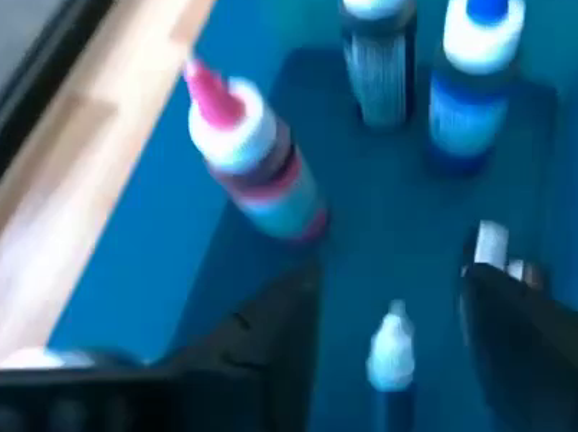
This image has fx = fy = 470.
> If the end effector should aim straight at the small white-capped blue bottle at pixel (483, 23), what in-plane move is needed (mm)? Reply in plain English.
Getting the TCP in line with the small white-capped blue bottle at pixel (483, 23) takes 41 mm to the right and 57 mm up.
